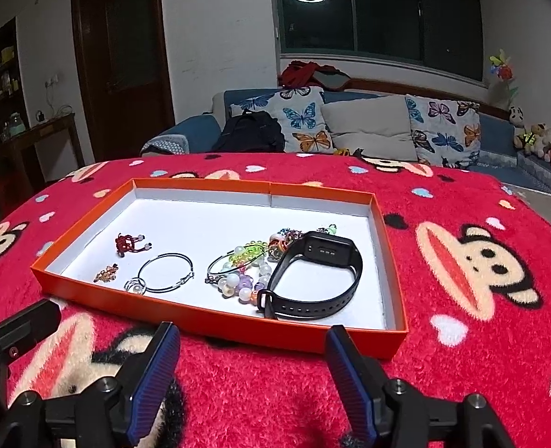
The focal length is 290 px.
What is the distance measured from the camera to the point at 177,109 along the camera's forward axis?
197.1 cm

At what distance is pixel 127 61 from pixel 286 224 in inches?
98.49

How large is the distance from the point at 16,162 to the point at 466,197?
2425 mm

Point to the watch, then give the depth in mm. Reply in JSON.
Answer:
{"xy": [315, 277], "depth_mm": 227}

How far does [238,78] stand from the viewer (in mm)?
1854

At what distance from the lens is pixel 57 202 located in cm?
39.4

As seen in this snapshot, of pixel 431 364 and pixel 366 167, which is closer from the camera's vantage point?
pixel 431 364

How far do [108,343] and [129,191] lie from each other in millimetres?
224

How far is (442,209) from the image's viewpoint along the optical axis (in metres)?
0.328

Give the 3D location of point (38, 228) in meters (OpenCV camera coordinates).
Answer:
(-0.343, -0.003, 0.316)

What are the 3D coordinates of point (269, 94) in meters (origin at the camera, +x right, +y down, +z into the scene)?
(-0.024, -0.846, 1.748)

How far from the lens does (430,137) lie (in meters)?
1.583

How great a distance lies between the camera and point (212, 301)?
20.3cm

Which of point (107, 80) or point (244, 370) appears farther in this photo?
point (107, 80)

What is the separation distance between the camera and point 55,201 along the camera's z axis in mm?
398

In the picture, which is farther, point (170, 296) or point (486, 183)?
point (486, 183)

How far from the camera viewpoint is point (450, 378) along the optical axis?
140 millimetres

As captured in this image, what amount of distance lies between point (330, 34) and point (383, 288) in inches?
105.64
